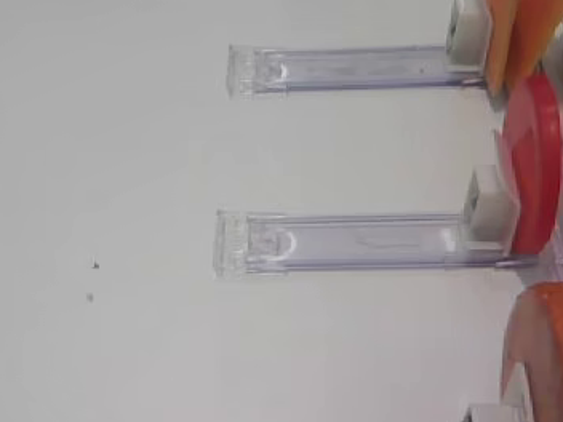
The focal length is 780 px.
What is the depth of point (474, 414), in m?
0.282
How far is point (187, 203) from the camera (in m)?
0.445
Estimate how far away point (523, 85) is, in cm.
35.5
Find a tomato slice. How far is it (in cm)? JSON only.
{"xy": [531, 163], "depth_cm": 35.4}
